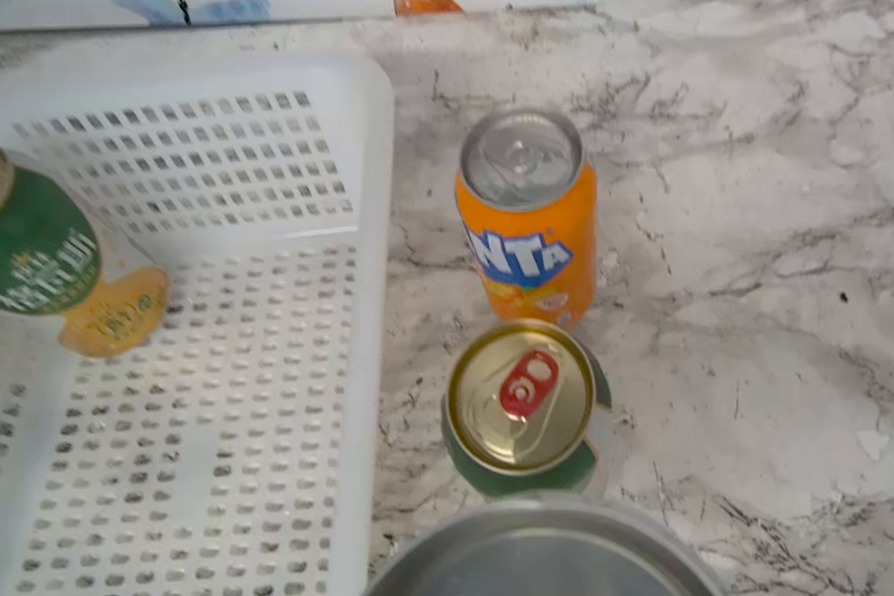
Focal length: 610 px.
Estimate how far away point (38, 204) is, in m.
0.279
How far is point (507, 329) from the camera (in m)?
0.230
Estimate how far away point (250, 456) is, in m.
0.331
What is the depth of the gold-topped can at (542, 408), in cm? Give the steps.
True span ≈ 6.0 cm
Edge pixels: (442, 408), (610, 408)
Span in pixels = 610 − 442 = 168 px
Distance = focal length × true span / span in pixels = 610 × 6.0 / 168 = 21.8 cm
